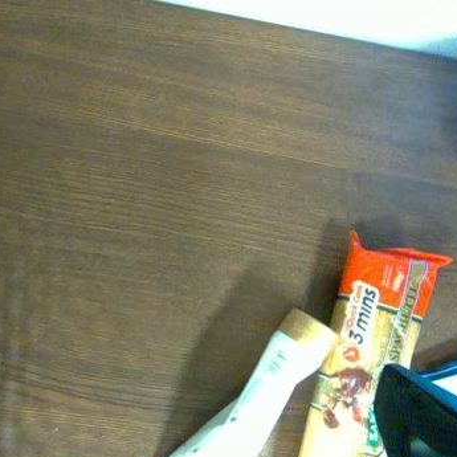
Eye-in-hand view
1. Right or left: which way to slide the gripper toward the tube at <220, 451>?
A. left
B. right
B
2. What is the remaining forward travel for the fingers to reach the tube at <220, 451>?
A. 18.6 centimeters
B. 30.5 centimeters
A
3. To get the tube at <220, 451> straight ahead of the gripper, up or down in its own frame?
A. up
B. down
B
